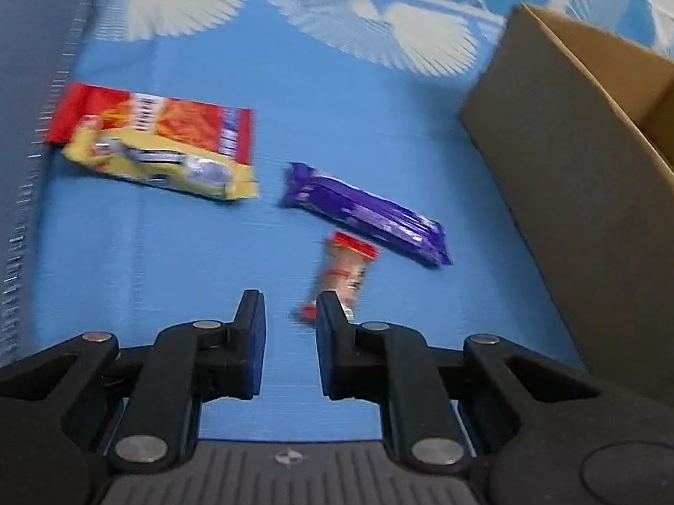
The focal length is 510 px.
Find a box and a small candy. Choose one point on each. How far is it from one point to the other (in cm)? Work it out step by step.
Box: at (595, 133), depth: about 30.3 cm
Small candy: at (365, 213), depth: about 32.8 cm
Difference in the image plane: about 17.0 cm
Depth difference = 32.8 - 30.3 = 2.5 cm
Total distance = sqrt(difference in the image plane^2 + depth difference^2) = sqrt(17.0^2 + 2.5^2) = 17.2 cm
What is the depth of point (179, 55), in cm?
44.2
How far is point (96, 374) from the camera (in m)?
0.08
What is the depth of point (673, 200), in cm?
23.4
